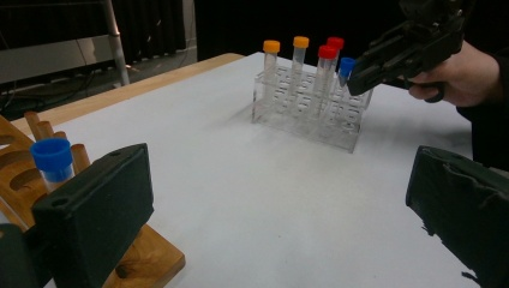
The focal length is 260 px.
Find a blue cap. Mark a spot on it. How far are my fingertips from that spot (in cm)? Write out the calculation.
Where the fingertips would meet: at (276, 161), depth ≈ 11.4 cm
Blue cap: at (49, 150), depth ≈ 13.3 cm
Forward = object depth - fingertip depth = 13.3 - 11.4 = 1.9 cm
Right of the fingertips ≈ -11.5 cm
Down from the fingertips ≈ -0.4 cm
Total distance = sqrt(forward^2 + right^2 + down^2) = sqrt(1.9^2 + (-11.5)^2 + (-0.4)^2) = 11.7 cm
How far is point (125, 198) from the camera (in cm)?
7.0
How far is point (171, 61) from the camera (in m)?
2.408
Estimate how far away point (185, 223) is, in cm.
24.4
